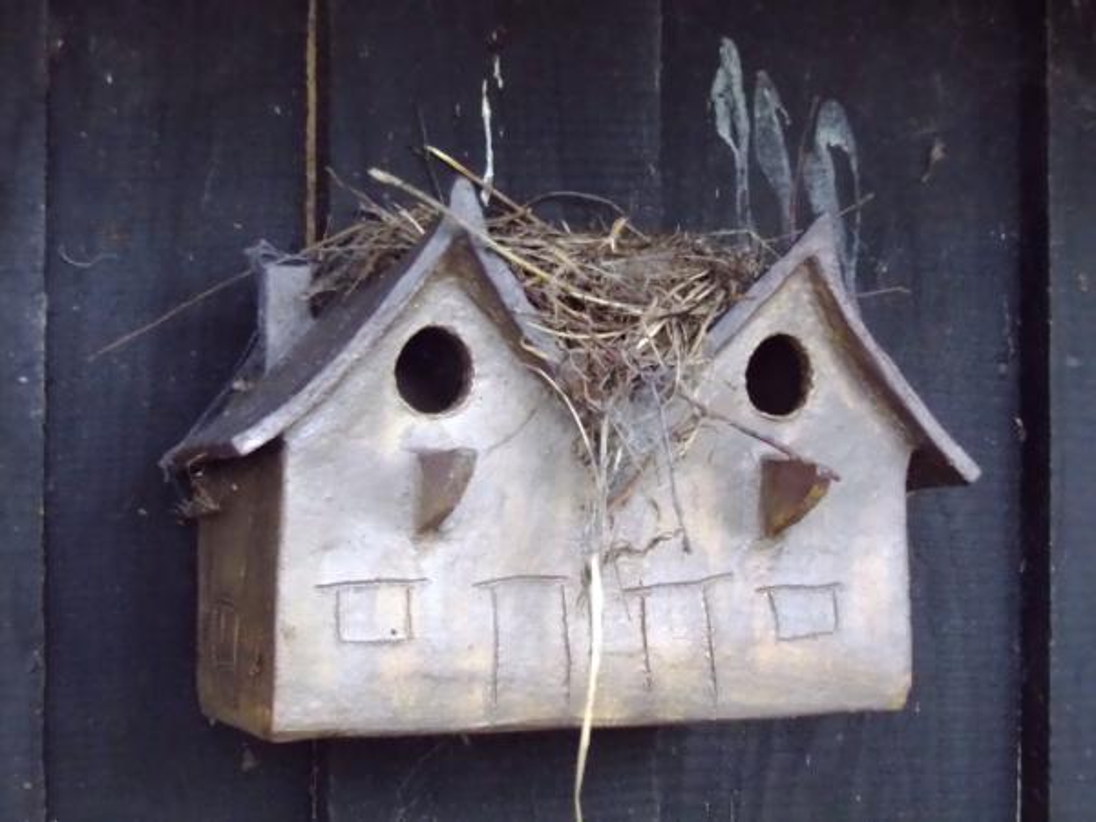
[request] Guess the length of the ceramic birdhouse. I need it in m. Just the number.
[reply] 0.32
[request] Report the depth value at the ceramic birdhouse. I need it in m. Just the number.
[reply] 1.28
